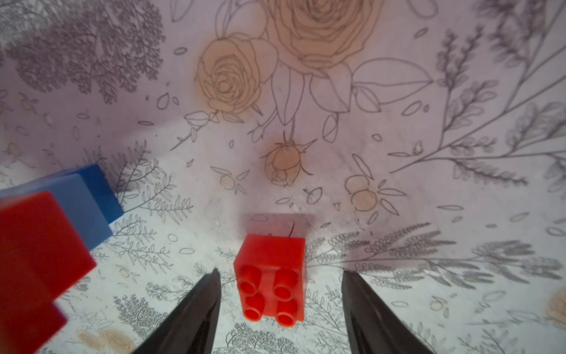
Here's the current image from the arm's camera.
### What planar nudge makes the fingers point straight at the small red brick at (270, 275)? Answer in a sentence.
Correction is 0.9 cm to the left and 1.1 cm up.

